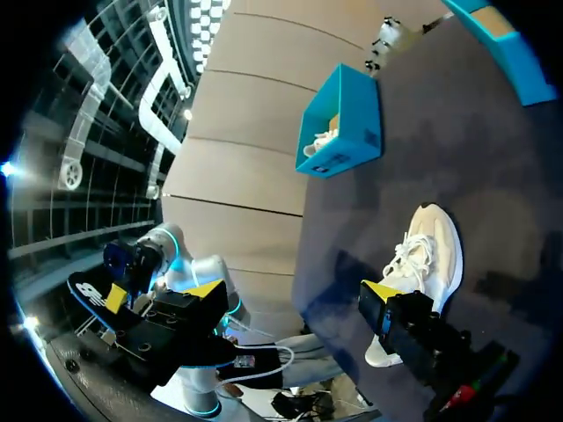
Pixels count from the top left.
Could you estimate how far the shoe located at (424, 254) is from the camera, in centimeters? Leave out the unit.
22
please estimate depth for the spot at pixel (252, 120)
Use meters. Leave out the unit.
1.73
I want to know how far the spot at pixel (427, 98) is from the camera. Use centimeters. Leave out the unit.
27
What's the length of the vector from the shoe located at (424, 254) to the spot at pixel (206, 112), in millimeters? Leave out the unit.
2109
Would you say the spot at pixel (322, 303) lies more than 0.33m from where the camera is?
yes
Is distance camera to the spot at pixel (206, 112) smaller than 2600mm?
yes
